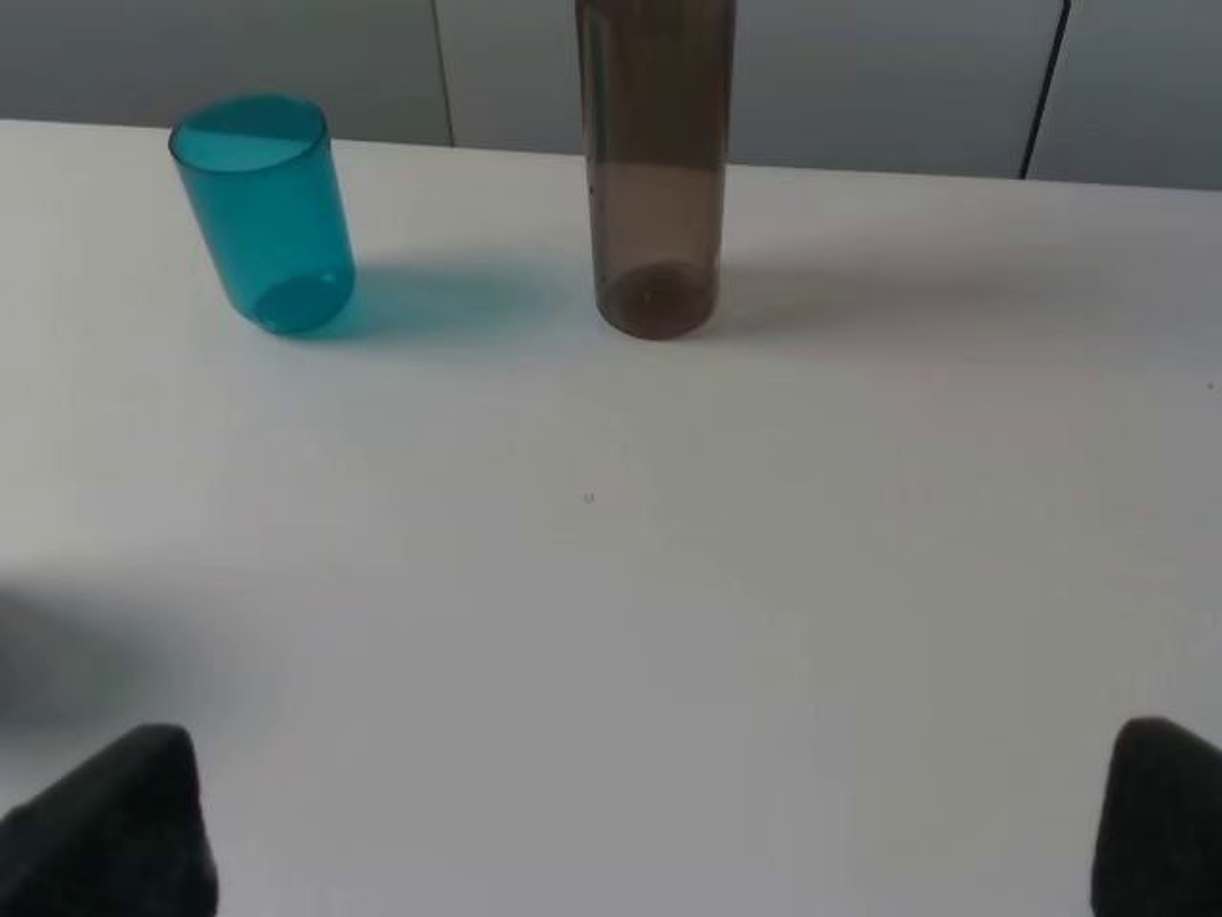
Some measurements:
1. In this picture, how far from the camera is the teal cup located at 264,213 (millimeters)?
520
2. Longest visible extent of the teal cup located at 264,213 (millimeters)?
113
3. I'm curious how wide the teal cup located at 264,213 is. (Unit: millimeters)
65
